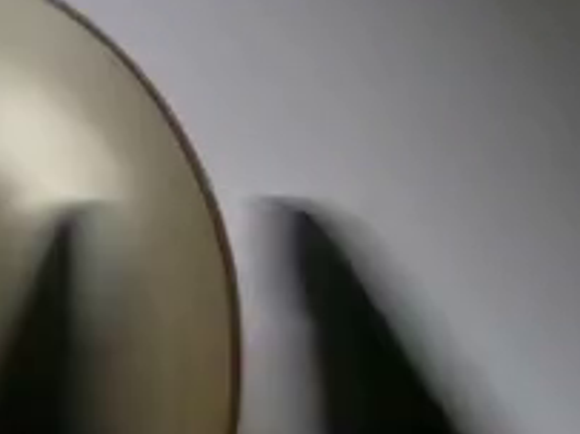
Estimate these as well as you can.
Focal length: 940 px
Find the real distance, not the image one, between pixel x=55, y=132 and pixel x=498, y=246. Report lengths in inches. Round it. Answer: 3 inches.
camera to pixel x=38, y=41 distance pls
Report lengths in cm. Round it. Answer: 15 centimeters.
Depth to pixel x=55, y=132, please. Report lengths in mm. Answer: 154 millimeters.
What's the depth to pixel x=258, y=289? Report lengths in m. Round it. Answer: 0.16 meters.
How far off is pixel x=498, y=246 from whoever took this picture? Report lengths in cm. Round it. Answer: 17 centimeters.
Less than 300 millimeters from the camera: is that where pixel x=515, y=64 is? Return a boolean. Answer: True
